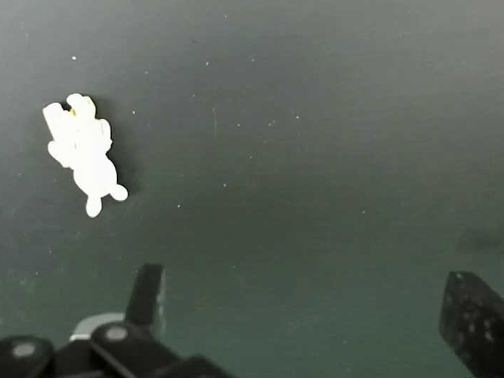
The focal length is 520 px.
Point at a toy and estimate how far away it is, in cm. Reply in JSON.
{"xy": [81, 132], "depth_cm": 40.1}
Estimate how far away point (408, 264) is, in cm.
54.1
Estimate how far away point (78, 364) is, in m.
0.113
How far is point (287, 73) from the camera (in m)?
0.417
